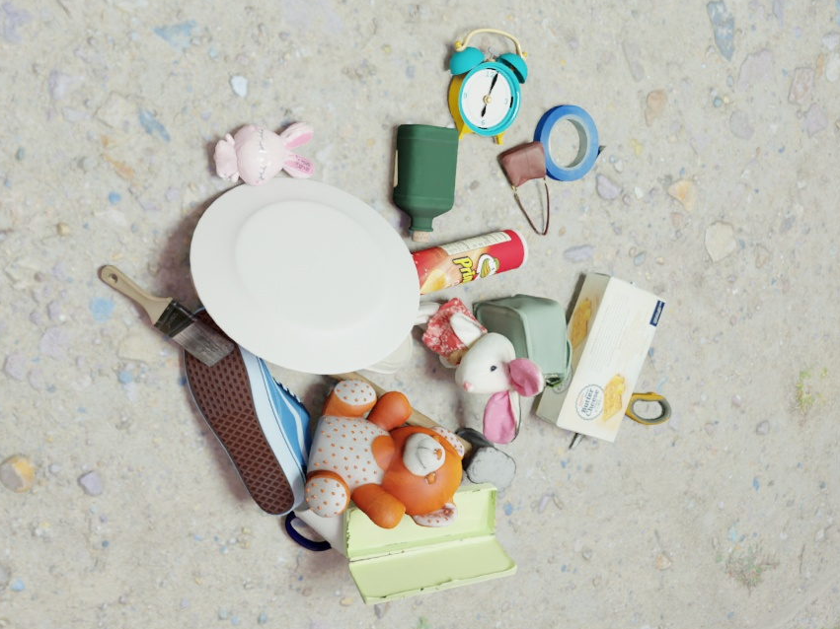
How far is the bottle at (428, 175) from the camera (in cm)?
104.0
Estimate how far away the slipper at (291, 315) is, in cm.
98.9
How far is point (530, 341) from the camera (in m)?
1.083
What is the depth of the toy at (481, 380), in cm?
106.8
